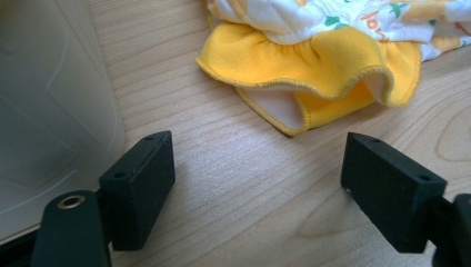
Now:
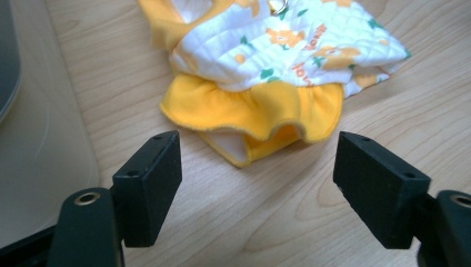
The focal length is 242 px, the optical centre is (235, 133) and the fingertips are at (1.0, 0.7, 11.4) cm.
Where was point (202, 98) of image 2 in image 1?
[249, 51]
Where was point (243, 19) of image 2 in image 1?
out of view
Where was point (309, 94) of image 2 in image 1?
[383, 49]
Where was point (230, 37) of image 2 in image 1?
out of view
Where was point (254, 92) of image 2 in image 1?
[319, 41]
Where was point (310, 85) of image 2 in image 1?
[384, 39]
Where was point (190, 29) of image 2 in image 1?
out of view
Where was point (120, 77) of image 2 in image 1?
[150, 31]
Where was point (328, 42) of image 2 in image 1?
out of view
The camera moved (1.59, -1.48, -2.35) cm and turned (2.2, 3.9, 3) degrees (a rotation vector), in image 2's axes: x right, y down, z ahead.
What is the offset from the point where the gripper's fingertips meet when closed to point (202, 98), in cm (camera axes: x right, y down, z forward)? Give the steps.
Same point in image 1: (249, 51)
Lens distortion: small
Corrected for the turn = (249, 51) rotated by (-2.2, -3.9, -3) degrees = (228, 61)
Disparity in y = 61 - 98 = -37 px
Pixels from centre = 61 - 133 = -72 px
Depth = (focal length · move down - pixels from centre · move ahead) / disparity = (242 · (-1.48) - (-72) · (-2.35)) / (-37) = (-358.16 - 169.2) / (-37) = -527.36 / (-37) = 14.3 cm
Right of the camera = (x - centre x) · depth / focal length = (202 - 235) · 14.3 / 242 = -2.0 cm
Down from the camera = (y - centre y) · depth / focal length = (98 - 133) · 14.3 / 242 = -2.1 cm
Offset = (right, down, depth) - fingertips = (-2.0, -2.1, 14.3) - (1.0, 0.7, 11.4) = (-3.0, -2.8, 2.9) cm
Between the fingers? no
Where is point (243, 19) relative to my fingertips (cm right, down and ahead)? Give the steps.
Same point in image 1: out of view, so can't triangulate
Estimated depth ≈ 15.3 cm
Right of the camera = (x - centre x) · depth / focal length = (243 - 235) · 15.3 / 242 = 0.5 cm
Down from the camera = (y - centre y) · depth / focal length = (19 - 133) · 15.3 / 242 = -7.2 cm
Offset = (right, down, depth) - fingertips = (0.5, -7.2, 15.3) - (1.0, 0.7, 11.4) = (-0.5, -7.9, 3.9) cm
Between the fingers? no
